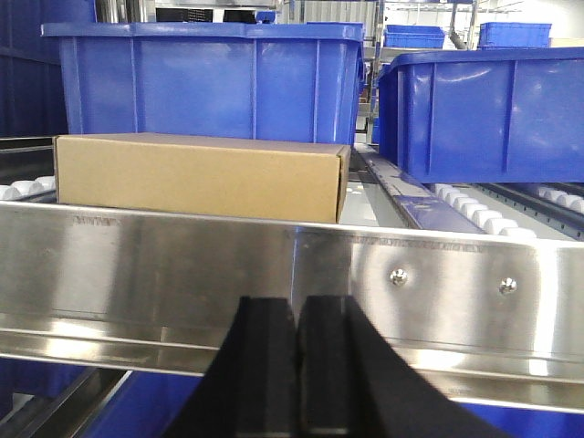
- At what distance from the camera does the spot at (177, 297) appear?
A) 54 centimeters
B) 225 centimeters
C) 26 centimeters
D) 110 centimeters
- C
- At what distance from the camera does the spot at (500, 217) appear?
A) 75 centimeters
B) 41 centimeters
- B
- At what distance from the camera does the plain tan cardboard box at pixel (196, 175) appear?
A) 34 centimeters
B) 17 centimeters
C) 12 centimeters
D) 24 centimeters
- A
- At what distance from the camera does the spot at (147, 223) appear?
A) 37 centimeters
B) 25 centimeters
- B
- At what distance from the camera does the spot at (440, 89) appear?
A) 262 centimeters
B) 123 centimeters
C) 557 centimeters
D) 58 centimeters
- D
- At what distance from the camera does the spot at (293, 270) appear?
A) 7 centimeters
B) 25 centimeters
C) 13 centimeters
- B
